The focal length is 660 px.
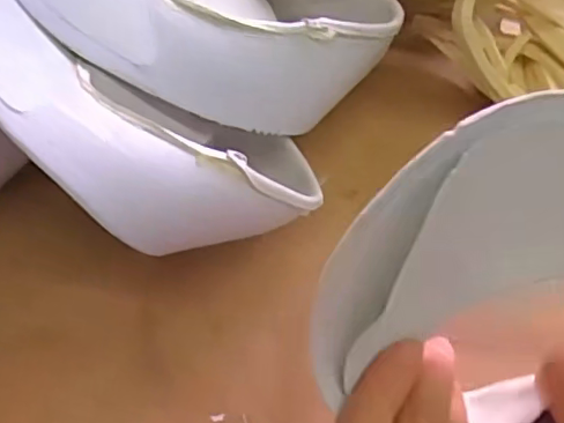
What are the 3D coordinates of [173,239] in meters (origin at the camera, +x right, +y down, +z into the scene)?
(-0.039, 0.010, 0.236)

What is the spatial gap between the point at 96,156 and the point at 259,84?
8.0 cm

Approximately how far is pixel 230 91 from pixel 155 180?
0.06 meters

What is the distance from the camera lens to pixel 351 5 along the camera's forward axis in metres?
0.32

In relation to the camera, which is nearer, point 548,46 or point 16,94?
point 16,94

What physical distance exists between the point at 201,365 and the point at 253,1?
0.542ft

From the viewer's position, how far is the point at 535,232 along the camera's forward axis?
0.18 metres

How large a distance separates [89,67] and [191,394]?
128 mm

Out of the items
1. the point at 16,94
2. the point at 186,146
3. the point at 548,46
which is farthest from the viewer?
the point at 548,46

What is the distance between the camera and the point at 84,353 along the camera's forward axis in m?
0.27

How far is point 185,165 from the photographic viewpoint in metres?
0.23

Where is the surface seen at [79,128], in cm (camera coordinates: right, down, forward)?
(-6.7, -2.7, 21.7)

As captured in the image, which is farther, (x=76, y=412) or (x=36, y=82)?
(x=76, y=412)

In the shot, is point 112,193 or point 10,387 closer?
point 112,193

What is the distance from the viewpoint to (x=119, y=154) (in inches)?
8.71

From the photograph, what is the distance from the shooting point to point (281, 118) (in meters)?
0.28

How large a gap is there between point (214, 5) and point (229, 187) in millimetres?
94

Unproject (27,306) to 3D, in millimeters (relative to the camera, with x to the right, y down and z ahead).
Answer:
(-108, 40, 281)

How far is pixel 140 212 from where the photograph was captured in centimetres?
22.5

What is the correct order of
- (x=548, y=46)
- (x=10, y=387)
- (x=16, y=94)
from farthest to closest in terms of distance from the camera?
(x=548, y=46) → (x=10, y=387) → (x=16, y=94)

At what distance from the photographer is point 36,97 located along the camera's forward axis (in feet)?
0.70

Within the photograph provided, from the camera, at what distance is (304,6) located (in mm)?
320

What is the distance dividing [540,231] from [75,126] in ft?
0.48
